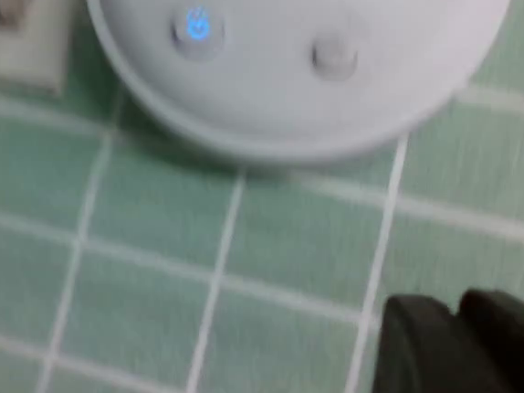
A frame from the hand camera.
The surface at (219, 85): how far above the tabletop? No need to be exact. 3 centimeters
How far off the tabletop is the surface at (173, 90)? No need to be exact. 3 centimeters
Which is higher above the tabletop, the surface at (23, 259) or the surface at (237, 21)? The surface at (237, 21)
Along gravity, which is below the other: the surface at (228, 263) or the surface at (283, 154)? The surface at (228, 263)
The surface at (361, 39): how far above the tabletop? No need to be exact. 3 centimeters
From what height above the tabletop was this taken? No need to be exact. 28 centimeters
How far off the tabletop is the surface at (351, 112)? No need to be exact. 3 centimeters
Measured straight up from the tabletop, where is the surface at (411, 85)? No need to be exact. 3 centimeters
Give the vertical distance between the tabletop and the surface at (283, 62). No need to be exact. 3 centimeters
